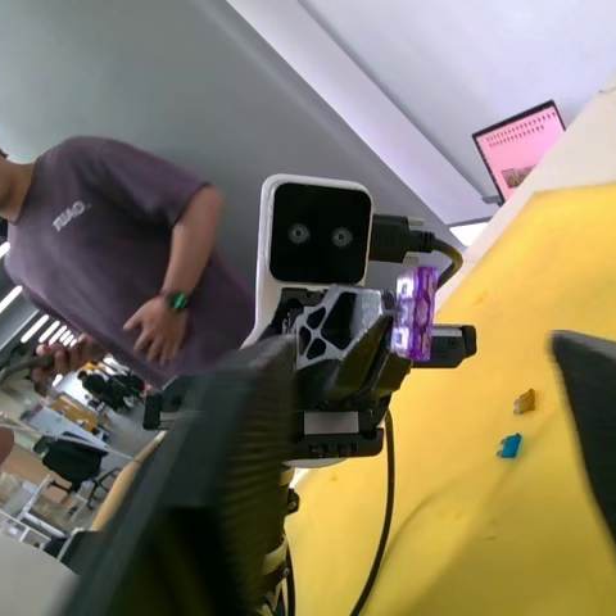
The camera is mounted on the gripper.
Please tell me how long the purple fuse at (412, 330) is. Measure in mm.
18
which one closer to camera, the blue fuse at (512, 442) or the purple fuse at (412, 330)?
purple fuse
